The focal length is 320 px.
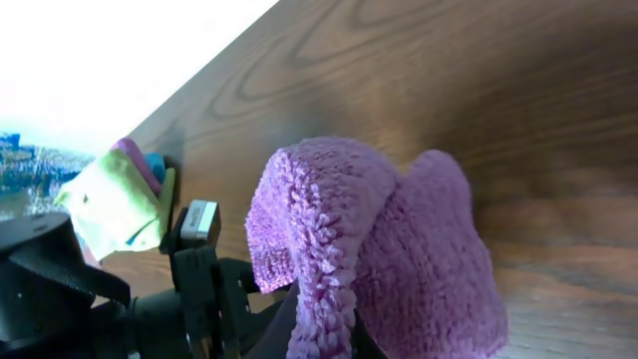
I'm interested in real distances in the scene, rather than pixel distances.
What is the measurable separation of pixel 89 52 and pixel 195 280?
582 millimetres

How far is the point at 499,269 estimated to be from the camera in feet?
0.599

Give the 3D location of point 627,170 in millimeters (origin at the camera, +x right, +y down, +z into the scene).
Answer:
(148, -4, 152)

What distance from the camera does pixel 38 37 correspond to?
555 mm

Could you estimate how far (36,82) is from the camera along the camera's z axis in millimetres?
677

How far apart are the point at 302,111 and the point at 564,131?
0.226 metres

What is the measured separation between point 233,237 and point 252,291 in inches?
5.13

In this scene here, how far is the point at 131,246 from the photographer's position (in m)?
0.549

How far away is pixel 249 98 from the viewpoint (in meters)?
0.423

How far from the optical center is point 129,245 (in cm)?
54.2

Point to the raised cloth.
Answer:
(400,239)

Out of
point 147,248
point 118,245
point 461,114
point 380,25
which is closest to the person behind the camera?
point 461,114

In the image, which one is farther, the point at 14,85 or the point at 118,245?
the point at 14,85

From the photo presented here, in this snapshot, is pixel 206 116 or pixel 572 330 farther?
pixel 206 116

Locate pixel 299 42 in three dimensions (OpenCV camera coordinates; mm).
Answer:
(-19, -154, 366)

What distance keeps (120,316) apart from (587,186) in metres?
0.282

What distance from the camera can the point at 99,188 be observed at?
0.488 m

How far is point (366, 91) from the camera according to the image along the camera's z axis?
280mm
